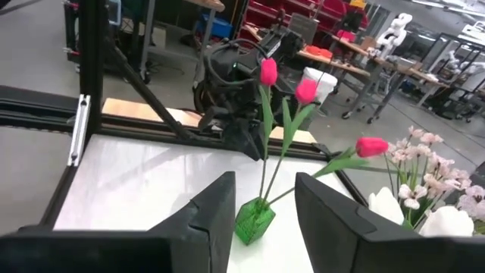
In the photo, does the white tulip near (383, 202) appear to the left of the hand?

nope

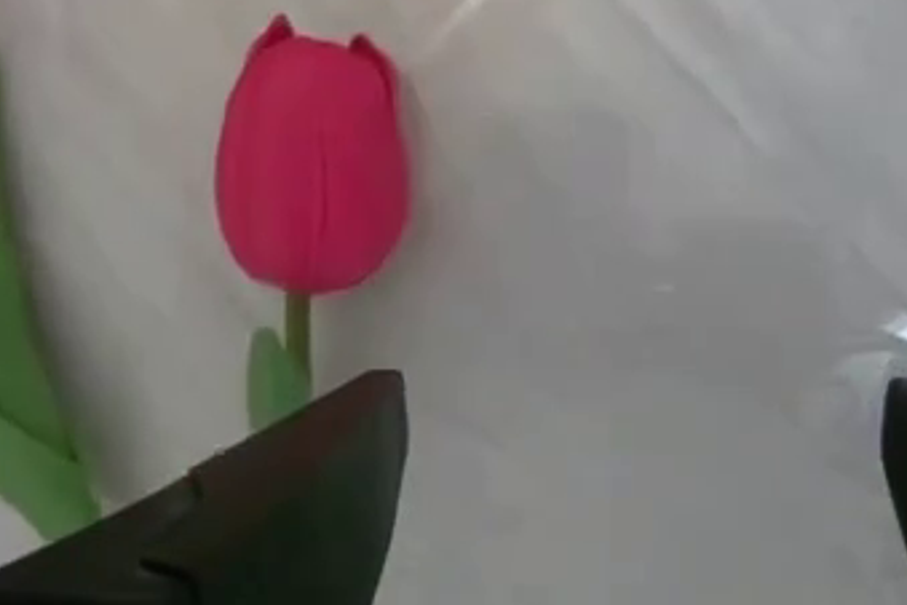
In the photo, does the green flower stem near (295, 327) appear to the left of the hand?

yep

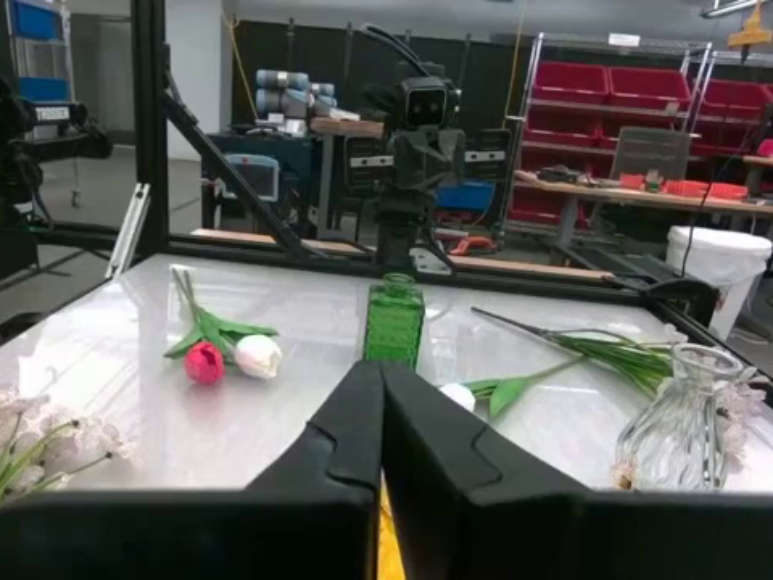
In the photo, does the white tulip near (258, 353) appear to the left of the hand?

yep

